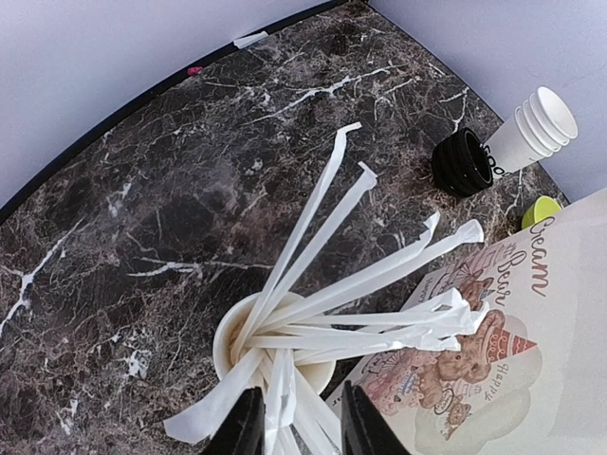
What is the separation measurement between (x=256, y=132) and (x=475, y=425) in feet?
1.241

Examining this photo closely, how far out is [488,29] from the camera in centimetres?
48.5

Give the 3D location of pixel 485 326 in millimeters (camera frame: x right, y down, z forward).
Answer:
(139, 71, 203)

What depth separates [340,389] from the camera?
0.316 m

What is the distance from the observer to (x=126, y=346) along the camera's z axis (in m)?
0.287

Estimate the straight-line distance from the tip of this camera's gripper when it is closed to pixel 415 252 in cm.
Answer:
9.2

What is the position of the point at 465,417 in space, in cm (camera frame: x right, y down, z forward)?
(10.7, 12.0, 16.3)

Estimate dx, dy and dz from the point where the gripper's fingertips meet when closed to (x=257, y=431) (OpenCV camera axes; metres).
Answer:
(-0.013, 0.003, -0.014)

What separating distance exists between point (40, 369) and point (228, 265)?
24.8 centimetres

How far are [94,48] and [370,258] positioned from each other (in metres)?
0.401

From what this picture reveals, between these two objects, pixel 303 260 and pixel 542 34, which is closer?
pixel 303 260

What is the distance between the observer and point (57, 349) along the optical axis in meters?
0.265

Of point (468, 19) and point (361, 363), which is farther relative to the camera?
point (468, 19)

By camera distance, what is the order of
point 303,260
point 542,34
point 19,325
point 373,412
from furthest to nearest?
1. point 542,34
2. point 19,325
3. point 303,260
4. point 373,412

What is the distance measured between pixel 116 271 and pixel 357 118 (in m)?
0.367

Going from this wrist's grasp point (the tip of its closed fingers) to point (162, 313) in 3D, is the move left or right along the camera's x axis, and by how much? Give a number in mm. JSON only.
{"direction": "left", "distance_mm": 138}

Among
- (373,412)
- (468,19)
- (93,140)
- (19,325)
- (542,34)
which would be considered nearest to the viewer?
(373,412)

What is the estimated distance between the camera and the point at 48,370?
0.837ft

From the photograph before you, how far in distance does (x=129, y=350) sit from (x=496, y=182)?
1.882 ft

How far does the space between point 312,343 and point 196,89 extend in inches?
14.28

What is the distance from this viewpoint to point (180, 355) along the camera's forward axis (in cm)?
29.7

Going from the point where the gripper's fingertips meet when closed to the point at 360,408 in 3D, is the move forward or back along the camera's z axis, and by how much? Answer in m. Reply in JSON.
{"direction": "back", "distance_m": 0.017}

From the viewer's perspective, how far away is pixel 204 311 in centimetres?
31.7

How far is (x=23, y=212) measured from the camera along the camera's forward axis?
11.69 inches

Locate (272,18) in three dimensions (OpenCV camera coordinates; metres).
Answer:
(-0.040, -0.363, 0.481)

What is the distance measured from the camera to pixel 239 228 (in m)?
0.352

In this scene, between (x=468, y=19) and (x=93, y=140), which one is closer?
(x=93, y=140)
